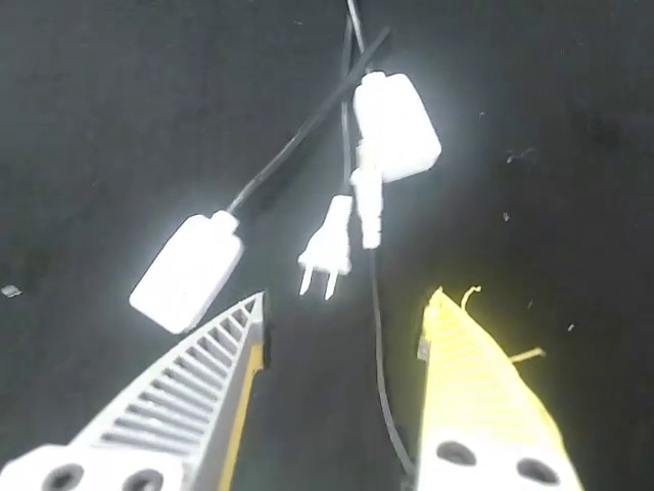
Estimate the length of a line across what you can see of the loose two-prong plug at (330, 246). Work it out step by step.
Actual size ~ 2.1 cm
Edge pixels: (307, 246), (350, 247)
Size in the image = sqrt((350 - 307)**2 + (247 - 246)**2) = 43 px
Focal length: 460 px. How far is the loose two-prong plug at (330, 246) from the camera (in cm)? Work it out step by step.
Depth = focal length * actual size / size in the image = 460 * 2.1 / 43 = 22.5 cm
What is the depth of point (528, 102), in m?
0.25
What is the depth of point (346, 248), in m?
0.22
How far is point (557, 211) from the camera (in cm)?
23.8
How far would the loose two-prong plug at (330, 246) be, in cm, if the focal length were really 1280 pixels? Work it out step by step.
Depth = focal length * actual size / size in the image = 1280 * 2.1 / 43 = 62.5 cm
